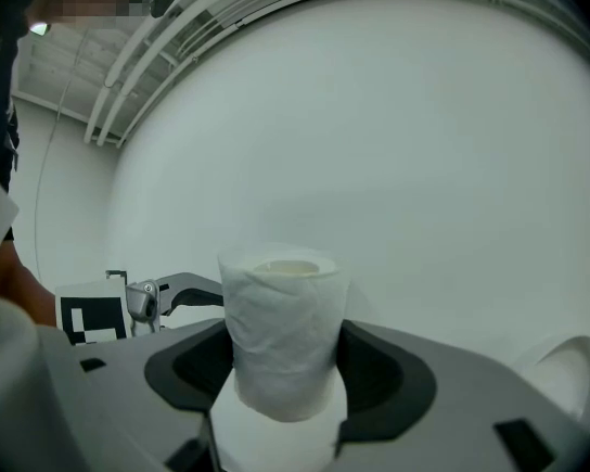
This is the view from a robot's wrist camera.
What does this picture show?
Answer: A gripper with grey and black fingers holds a white, roll-shaped object in front of a plain pale wall, with a person's arm and a black and white marker at the left and white pipes along the ceiling.
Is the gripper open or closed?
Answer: The gripper is partly open, with its fingers closed around a white object.
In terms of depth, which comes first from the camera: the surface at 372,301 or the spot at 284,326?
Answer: the spot at 284,326
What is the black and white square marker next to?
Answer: A metal and grey gripper part
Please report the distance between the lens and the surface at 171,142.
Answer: 602 millimetres
